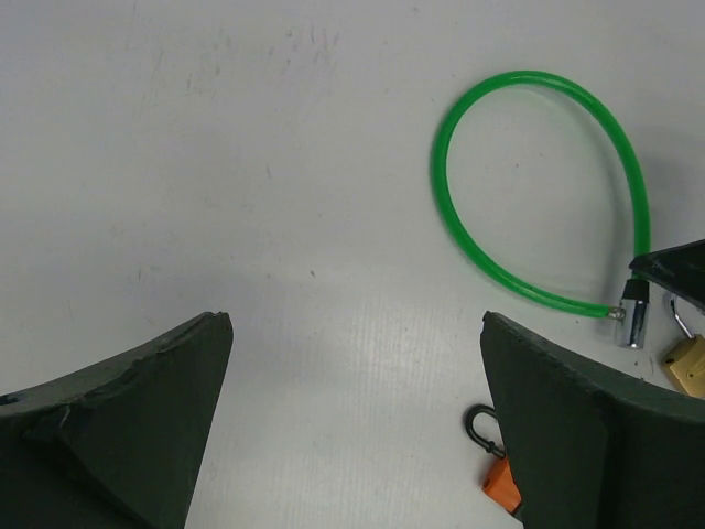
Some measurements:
Euclidean distance to the padlock at 684,363 from fingertips (centimeters):
38.0
